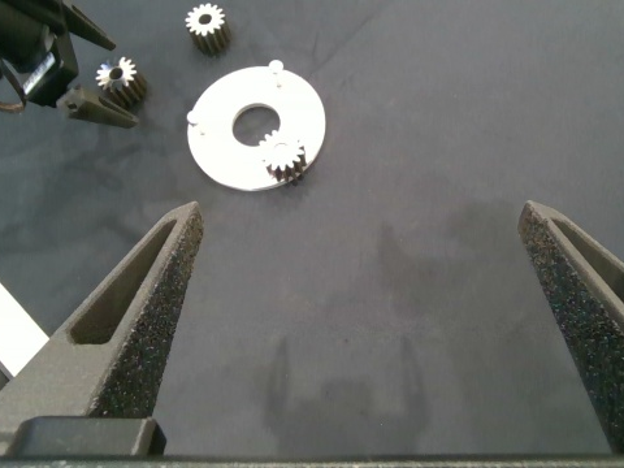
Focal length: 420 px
how far is the point at (178, 407) from the point at (173, 122) in real life
Give it in metres. Number only.
0.278

how far is the point at (186, 47) from the point at (601, 209) in real life
Give it in metres. Number only.
0.451

how far is the point at (610, 259) from the point at (369, 256) in real life
Give it in metres. Number only.
0.284

How far away from the viewer does the point at (433, 85) sit? Give it in metres. Number only.
0.425

